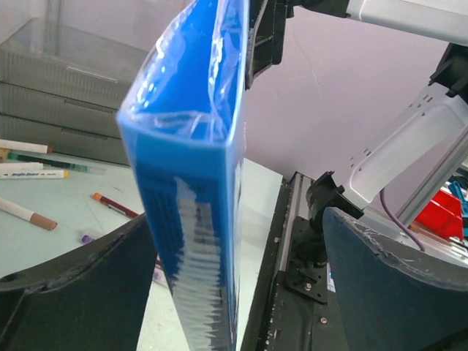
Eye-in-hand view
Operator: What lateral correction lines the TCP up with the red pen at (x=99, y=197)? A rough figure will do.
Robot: left 22cm
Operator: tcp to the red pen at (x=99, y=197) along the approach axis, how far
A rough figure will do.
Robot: 20cm
